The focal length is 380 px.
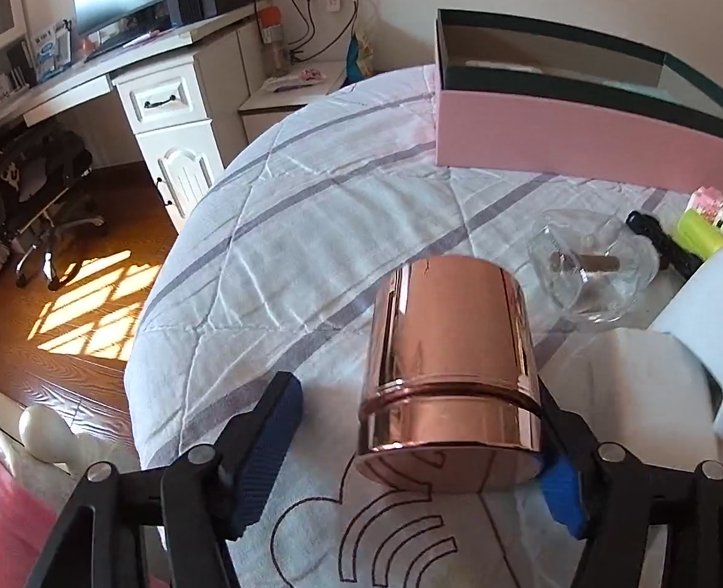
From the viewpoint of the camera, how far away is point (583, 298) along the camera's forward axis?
128mm

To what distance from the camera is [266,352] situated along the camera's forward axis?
126 millimetres

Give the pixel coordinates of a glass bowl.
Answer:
[593, 269]

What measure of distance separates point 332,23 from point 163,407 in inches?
53.03

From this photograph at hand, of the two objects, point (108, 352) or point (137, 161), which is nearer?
point (108, 352)

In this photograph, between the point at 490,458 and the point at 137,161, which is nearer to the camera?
the point at 490,458

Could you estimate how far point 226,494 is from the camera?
0.068 metres

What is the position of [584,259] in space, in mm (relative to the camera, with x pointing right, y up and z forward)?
(86, 13, 129)

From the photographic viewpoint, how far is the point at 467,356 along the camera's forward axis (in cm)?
8.2

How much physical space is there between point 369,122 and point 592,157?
0.466 feet

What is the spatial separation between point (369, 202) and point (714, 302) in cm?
14.9

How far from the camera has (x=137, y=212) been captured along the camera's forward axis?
1.455 metres

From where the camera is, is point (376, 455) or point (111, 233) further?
point (111, 233)

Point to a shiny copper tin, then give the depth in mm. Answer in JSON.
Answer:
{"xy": [448, 343], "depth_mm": 85}

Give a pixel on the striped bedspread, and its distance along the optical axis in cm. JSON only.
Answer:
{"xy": [313, 219], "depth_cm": 16.9}

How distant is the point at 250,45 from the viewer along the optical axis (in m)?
0.976

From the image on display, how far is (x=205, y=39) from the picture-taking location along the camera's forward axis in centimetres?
77.5

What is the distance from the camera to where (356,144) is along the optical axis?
0.212 m

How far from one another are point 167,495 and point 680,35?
1731 millimetres

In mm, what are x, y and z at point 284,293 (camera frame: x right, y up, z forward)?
(-29, 0, 142)
